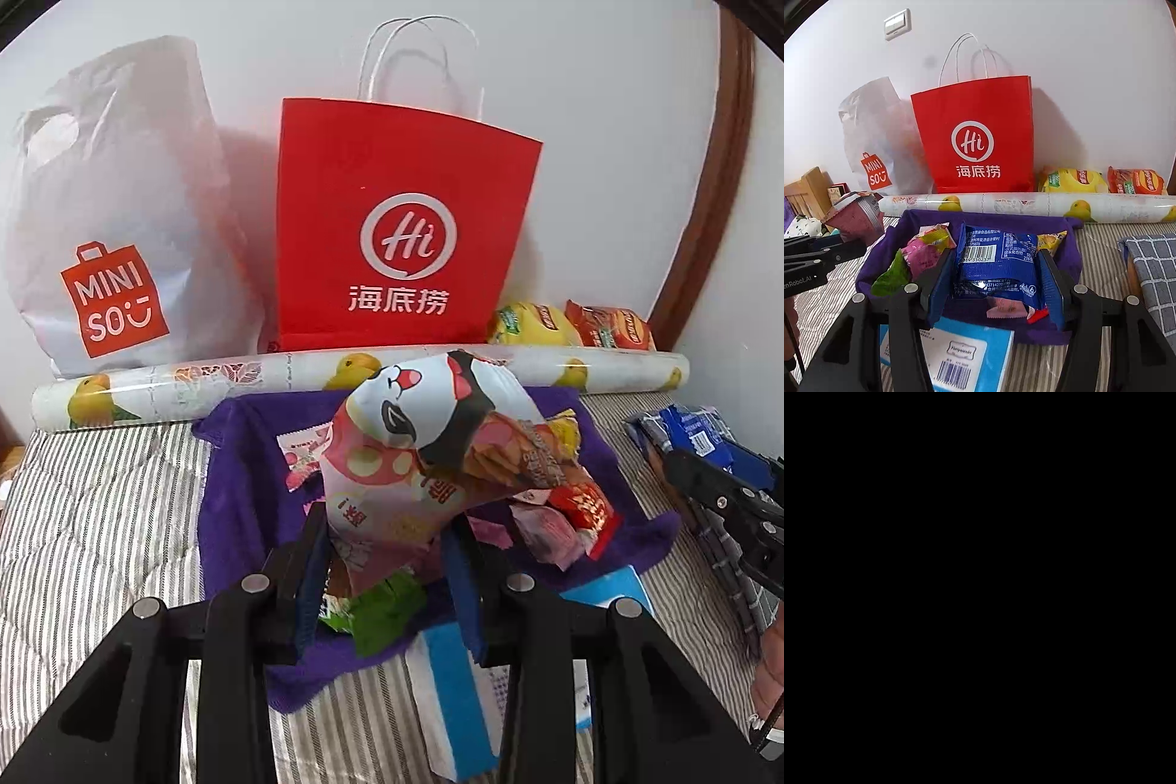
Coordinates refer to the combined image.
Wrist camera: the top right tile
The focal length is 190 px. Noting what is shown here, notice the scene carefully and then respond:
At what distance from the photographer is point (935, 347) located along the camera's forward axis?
0.14m

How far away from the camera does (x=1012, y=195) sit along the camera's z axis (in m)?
0.34

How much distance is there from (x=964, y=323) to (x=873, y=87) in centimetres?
44.5

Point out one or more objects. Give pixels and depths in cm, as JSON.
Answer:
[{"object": "red paper bag", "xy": [977, 135], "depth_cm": 33.2}, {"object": "blue snack packet", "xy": [997, 259], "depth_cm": 10.1}]

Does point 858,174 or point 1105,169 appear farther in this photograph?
point 858,174

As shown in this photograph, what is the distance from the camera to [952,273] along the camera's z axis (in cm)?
10.0

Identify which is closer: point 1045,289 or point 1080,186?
point 1045,289

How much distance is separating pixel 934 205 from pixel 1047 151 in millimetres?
297

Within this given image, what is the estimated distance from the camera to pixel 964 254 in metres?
0.11

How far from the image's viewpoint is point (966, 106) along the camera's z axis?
306 mm

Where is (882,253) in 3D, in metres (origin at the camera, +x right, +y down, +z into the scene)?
(-0.180, 0.103, 0.296)

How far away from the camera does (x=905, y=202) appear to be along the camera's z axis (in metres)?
0.40

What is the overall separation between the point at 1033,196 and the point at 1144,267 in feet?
0.77

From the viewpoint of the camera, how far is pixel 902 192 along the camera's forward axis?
16.81 inches

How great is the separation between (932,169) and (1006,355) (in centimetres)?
37.5

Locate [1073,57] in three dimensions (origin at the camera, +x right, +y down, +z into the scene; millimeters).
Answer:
(198, -315, 288)

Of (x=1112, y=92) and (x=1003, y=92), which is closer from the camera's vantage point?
(x=1003, y=92)

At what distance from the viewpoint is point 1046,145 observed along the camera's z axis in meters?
0.43
